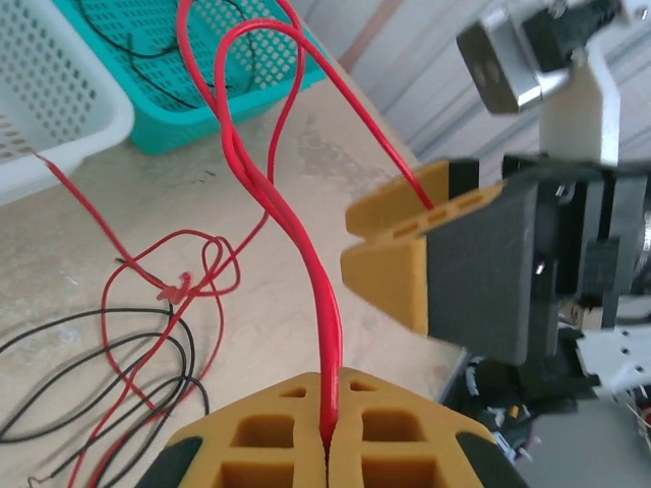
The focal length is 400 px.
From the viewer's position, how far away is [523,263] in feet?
0.405

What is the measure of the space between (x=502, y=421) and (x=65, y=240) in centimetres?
53.2

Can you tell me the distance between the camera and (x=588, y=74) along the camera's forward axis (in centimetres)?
14.3

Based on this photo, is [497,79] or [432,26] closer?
[497,79]

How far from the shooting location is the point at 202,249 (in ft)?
1.327

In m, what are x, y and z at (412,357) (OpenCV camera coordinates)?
(0.112, 0.143, 0.489)

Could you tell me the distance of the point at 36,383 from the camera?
0.287 meters

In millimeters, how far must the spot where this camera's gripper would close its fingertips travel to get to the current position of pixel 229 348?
302

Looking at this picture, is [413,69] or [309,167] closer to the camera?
[309,167]

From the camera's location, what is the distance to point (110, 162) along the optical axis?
1.287 ft

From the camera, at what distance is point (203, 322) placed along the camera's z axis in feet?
1.222

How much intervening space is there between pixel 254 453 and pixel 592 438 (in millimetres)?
757

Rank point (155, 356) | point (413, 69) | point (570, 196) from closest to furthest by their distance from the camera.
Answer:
point (570, 196), point (155, 356), point (413, 69)

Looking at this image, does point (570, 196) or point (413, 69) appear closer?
point (570, 196)

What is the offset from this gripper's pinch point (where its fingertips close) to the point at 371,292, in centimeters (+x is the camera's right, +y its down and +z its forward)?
(1.8, -1.6, 5.2)

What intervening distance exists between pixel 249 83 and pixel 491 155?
0.425 meters

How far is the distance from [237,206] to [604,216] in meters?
0.372

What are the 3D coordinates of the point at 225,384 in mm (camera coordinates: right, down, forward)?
(-87, 130, 358)

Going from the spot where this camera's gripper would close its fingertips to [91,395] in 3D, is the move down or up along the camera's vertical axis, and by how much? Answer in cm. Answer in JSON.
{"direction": "down", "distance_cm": 8.4}

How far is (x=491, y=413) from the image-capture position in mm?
496

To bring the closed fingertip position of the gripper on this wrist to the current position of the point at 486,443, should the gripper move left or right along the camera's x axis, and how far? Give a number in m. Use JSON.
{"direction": "right", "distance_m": 0.024}

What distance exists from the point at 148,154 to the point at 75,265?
0.143m

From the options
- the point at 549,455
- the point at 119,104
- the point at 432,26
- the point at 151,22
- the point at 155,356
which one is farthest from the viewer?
the point at 432,26

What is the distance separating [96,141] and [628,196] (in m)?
0.307

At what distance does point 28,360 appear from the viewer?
29.1 cm

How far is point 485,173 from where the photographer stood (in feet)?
2.312

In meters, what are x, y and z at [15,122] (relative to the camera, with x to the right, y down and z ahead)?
(-0.275, -0.107, 0.353)
